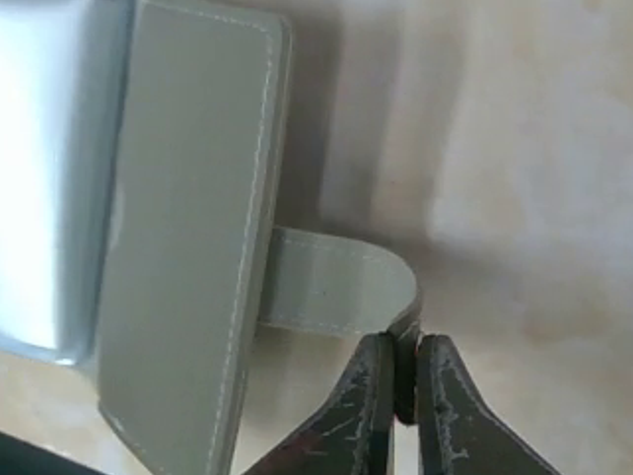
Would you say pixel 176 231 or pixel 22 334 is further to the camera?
pixel 22 334

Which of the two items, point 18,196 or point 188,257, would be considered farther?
point 18,196

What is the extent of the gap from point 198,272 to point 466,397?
0.09 meters

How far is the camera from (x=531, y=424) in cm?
17.1

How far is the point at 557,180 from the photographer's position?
16.4 cm

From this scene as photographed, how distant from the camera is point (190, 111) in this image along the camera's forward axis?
0.18 meters

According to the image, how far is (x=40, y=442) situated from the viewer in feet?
0.84

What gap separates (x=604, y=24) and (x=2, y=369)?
0.644 ft

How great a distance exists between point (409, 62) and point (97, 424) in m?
0.13

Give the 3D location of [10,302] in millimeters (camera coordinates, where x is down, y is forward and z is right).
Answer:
(16, 226, -76)

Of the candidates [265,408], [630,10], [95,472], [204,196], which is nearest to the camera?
[630,10]

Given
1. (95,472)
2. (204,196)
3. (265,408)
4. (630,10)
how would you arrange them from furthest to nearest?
(95,472)
(265,408)
(204,196)
(630,10)

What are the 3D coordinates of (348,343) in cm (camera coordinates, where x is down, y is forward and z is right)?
(2.4, 19.5, 0.8)

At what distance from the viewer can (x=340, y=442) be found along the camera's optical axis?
0.10 m

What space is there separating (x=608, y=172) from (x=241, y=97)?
0.237ft

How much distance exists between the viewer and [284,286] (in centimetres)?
17.9

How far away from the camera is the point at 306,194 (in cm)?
19.7

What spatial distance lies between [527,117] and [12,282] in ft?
0.45

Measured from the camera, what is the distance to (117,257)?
0.21 metres

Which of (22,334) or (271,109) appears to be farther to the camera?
(22,334)

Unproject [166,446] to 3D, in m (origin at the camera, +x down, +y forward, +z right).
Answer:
(0.045, 0.189, -0.031)

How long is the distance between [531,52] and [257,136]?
0.06 m

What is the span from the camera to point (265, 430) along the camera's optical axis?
210 millimetres
